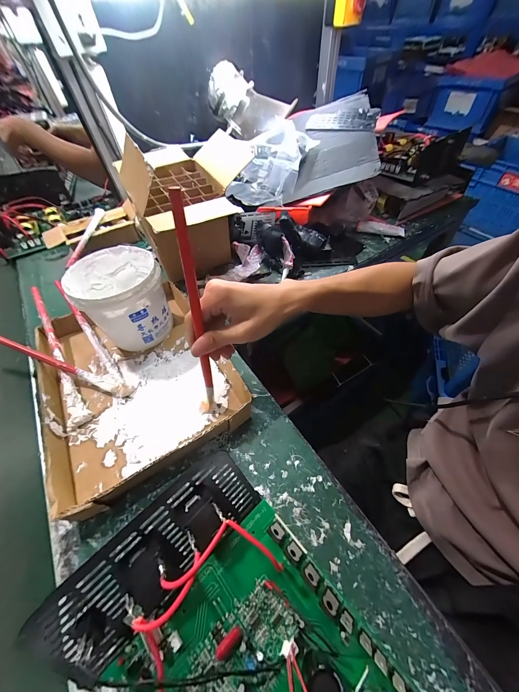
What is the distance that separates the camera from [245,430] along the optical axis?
1.073 feet

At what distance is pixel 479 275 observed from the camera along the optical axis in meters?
0.253

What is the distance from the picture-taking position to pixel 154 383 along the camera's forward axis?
1.218 ft

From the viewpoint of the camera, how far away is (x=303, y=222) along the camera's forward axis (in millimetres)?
550

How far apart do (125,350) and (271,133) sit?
0.515 m

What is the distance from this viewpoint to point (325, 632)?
213 millimetres

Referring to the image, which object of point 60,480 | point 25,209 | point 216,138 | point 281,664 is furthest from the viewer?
point 25,209

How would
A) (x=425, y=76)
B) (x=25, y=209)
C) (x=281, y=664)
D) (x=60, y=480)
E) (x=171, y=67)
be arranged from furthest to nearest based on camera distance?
(x=425, y=76)
(x=25, y=209)
(x=171, y=67)
(x=60, y=480)
(x=281, y=664)

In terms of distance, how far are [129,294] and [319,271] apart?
1.167 feet

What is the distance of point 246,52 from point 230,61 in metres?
0.043

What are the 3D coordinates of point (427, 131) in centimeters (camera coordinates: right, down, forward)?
(116.4, -148.1, 173.6)

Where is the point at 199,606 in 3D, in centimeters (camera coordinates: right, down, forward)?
(-5.4, 23.5, 22.7)

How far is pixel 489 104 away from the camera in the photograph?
1.514 metres

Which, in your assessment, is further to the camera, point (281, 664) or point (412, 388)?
point (412, 388)

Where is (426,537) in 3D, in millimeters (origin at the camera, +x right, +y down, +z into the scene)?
(242, 278, 364)

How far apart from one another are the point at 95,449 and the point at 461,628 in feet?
1.704

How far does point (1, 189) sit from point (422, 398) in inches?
58.61

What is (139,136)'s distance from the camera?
1.862 ft

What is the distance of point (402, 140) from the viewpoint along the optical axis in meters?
0.670

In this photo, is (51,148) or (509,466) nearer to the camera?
(509,466)

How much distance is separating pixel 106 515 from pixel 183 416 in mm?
129

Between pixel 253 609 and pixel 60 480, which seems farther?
pixel 60 480

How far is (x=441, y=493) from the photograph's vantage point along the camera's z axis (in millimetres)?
355
